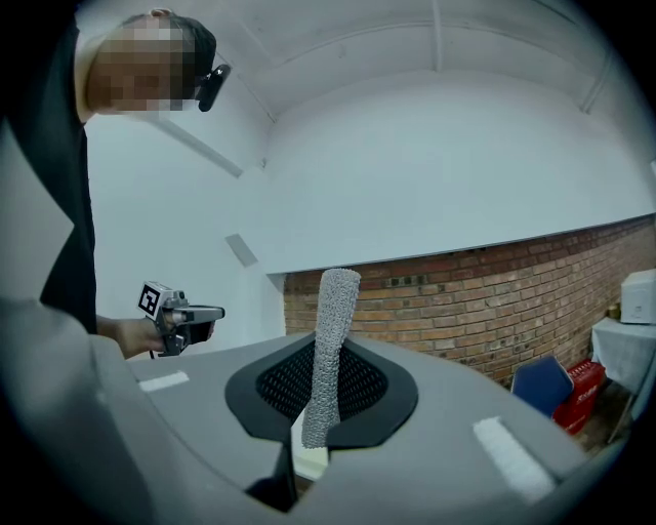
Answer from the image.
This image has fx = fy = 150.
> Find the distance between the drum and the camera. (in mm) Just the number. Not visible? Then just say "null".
null
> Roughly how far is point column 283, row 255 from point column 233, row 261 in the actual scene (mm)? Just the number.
334
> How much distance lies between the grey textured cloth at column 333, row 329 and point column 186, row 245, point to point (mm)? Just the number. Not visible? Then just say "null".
951
